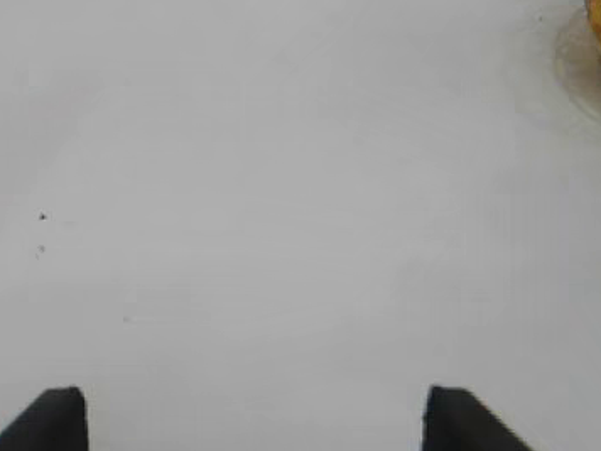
What's the z-distance of the point at <367, 103> from the camera? 18.7in
Can you tell how far the point at <313, 223> is from the camera? 16.8in
Give me the depth of the point at <395, 364>. 15.0in
Camera-wise, the point at <70, 103> or the point at <488, 286>, which is closer? The point at <488, 286>
So how far is the point at <80, 41> from the point at <333, 380>? 10.0in
From where this photo was taken, how far away is the point at <80, 41>? 19.7in
What distance separates the point at <333, 380> from the camera? 14.8in
Taking depth into account, what's the distance between the point at <70, 103> and the point at <367, 103>? 6.3in
